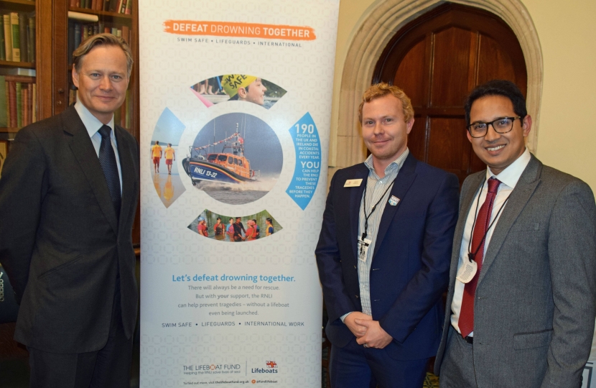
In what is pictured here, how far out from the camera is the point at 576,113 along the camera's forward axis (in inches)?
98.2

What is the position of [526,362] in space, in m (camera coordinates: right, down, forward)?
(0.68, 0.50, 1.46)

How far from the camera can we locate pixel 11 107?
312cm

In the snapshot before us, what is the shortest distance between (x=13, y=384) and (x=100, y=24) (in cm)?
224

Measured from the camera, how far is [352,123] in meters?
3.50

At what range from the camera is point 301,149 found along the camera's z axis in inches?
85.1

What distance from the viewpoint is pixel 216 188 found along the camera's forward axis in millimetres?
2121

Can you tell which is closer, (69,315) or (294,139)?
(69,315)

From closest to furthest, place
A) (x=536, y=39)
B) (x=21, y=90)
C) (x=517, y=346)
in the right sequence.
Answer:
(x=517, y=346), (x=536, y=39), (x=21, y=90)

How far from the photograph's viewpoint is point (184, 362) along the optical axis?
7.12 ft

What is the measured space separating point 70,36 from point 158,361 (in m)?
2.16

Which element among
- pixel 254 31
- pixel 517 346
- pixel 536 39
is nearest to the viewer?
pixel 517 346

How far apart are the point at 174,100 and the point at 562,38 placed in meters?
1.98

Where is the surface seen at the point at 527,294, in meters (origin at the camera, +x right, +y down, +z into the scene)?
(0.68, 0.30, 1.45)

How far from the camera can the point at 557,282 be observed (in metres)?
1.39

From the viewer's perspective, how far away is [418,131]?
3395mm

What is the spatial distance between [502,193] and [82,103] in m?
1.51

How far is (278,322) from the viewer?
2.21 meters

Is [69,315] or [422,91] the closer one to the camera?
[69,315]

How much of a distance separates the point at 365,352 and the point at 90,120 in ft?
4.38

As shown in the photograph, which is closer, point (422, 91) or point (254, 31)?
point (254, 31)

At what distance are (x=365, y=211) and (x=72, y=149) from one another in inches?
43.1

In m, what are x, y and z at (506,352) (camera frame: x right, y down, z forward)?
(0.63, 0.48, 1.47)
